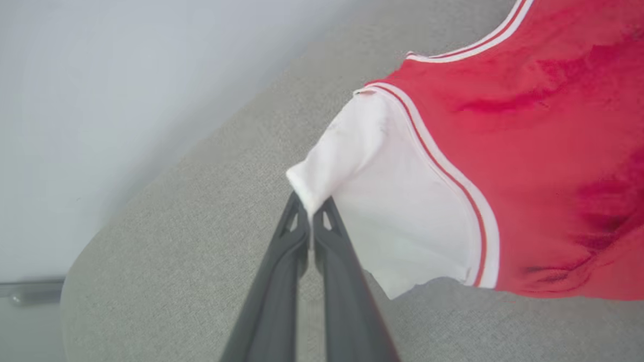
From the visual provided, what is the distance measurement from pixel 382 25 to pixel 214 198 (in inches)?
12.18

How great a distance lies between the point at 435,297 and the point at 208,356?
22.7 centimetres

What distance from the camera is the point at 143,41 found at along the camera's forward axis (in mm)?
366

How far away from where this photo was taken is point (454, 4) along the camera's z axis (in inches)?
12.43

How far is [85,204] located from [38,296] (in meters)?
0.284

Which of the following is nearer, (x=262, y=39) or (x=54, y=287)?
(x=262, y=39)

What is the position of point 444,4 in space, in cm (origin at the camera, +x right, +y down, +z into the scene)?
(15.5, -22.3, 32.1)

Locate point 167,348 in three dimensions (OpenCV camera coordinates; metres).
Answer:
(-0.165, 0.179, 0.277)

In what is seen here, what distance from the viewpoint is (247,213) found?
0.300 meters

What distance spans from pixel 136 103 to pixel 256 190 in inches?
11.50

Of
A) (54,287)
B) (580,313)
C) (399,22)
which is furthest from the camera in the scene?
(54,287)

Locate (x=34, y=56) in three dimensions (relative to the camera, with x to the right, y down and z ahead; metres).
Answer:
(-0.359, -0.156, 0.305)

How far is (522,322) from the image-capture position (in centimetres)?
20.7

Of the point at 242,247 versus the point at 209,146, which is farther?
the point at 209,146

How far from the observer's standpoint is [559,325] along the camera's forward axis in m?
0.201

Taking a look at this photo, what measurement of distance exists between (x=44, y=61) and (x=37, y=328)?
57.8 centimetres

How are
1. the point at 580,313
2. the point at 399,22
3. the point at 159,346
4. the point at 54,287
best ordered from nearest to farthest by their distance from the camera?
the point at 580,313, the point at 159,346, the point at 399,22, the point at 54,287

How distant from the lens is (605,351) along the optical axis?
7.54 inches

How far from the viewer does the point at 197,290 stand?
28.7 centimetres

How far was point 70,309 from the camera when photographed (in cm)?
34.9

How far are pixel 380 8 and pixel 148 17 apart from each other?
12.53 inches

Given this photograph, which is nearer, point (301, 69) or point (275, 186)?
point (275, 186)

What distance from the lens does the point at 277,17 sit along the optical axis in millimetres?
449
